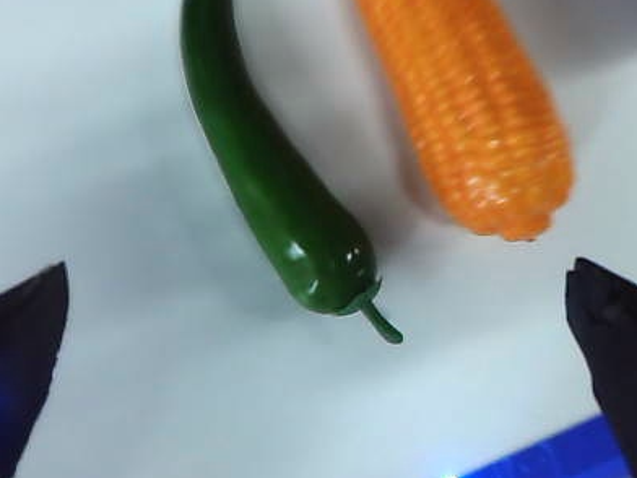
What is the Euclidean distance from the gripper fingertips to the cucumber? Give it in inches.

Approximately 4.4 inches.

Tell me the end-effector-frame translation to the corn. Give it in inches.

Shift 1.6 inches to the right, 0.6 inches up and 4.0 inches forward.

